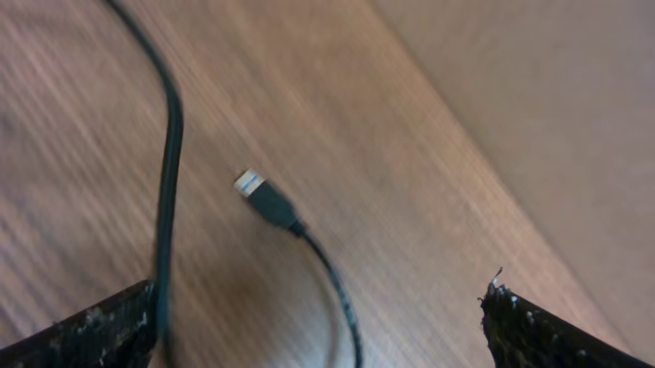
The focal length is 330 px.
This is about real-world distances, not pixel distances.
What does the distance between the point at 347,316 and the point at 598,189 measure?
19.2 cm

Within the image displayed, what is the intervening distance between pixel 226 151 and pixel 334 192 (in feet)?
0.228

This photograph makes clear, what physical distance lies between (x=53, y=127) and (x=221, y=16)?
4.72 inches

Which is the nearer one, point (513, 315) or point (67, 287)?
point (513, 315)

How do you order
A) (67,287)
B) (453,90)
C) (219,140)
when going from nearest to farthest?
(67,287) < (219,140) < (453,90)

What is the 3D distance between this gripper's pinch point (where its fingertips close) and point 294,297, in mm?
93

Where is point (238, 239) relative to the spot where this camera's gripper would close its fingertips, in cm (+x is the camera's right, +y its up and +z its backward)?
(-4.8, 0.4, -8.6)

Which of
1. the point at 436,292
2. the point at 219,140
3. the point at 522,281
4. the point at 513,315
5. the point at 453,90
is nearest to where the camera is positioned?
the point at 513,315

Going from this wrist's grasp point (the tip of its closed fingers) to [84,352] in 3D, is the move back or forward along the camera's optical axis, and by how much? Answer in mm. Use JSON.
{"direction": "back", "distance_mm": 29}

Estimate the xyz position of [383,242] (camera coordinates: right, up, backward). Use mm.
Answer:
(35, -37, -213)

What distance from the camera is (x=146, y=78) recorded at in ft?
0.621

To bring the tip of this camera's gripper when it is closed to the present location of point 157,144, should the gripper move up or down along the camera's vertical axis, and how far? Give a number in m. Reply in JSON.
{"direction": "up", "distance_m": 0.056}

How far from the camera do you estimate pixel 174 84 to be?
194 millimetres

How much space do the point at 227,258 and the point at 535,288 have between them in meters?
0.224

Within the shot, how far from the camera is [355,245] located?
20.5 cm

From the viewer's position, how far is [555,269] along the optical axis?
0.854 ft

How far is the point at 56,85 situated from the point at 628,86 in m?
0.313

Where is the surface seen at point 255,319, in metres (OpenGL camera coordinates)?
(-0.038, -0.070, -0.172)

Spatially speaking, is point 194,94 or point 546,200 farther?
point 546,200

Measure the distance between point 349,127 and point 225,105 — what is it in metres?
0.083

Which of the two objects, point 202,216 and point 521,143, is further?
point 521,143

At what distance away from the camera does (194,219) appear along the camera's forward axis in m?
0.176

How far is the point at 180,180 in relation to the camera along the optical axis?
17.9 cm

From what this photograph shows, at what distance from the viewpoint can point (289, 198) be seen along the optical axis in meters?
0.198

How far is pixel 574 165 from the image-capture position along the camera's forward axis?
0.229 meters

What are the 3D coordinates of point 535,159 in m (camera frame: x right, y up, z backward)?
(0.155, 0.018, -0.247)

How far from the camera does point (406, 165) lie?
0.782 ft
